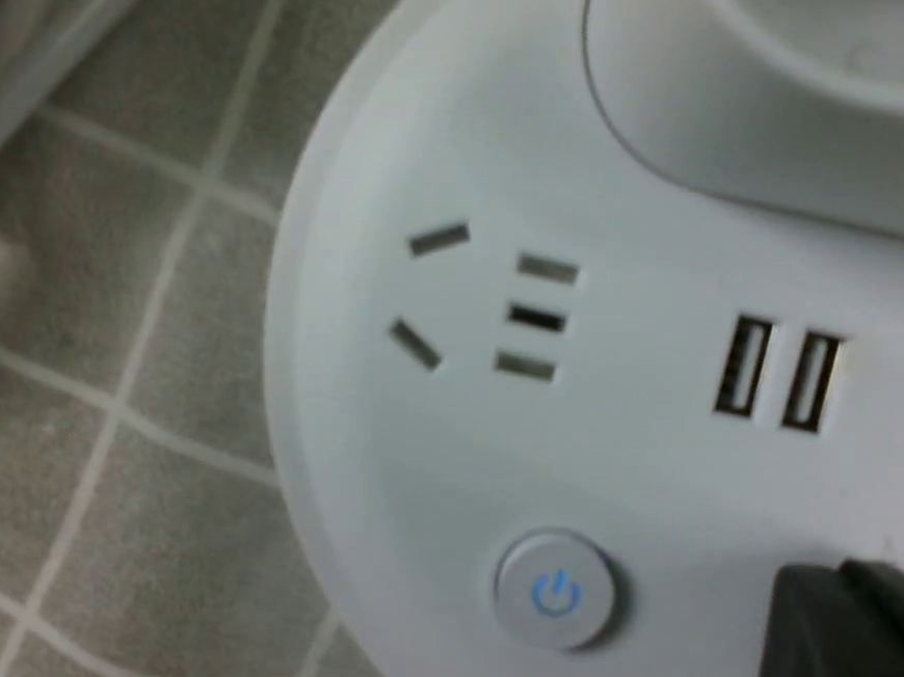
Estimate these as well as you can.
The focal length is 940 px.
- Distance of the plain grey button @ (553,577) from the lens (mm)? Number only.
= 119
